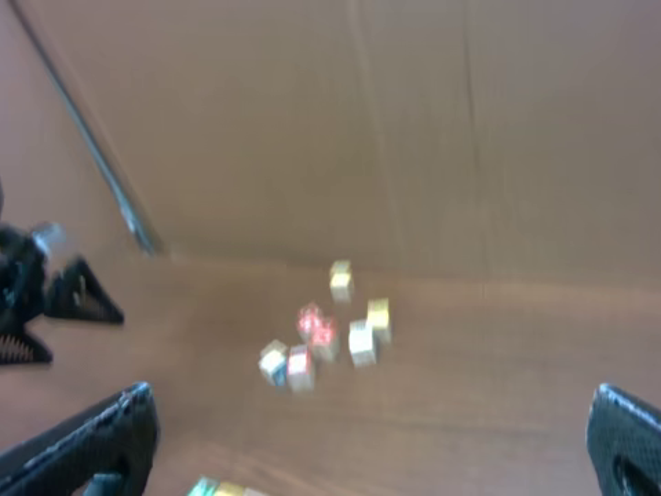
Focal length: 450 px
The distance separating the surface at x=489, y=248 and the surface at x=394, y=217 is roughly 155 millimeters.
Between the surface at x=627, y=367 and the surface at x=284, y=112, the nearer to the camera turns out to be the surface at x=627, y=367.
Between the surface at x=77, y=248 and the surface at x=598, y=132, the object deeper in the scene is the surface at x=77, y=248.
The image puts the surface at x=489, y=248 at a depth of 651 millimeters.
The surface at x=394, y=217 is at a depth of 707 millimeters.
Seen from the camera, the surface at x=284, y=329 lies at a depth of 704 millimeters.
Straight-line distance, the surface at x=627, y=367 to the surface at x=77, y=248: 1088 millimeters.
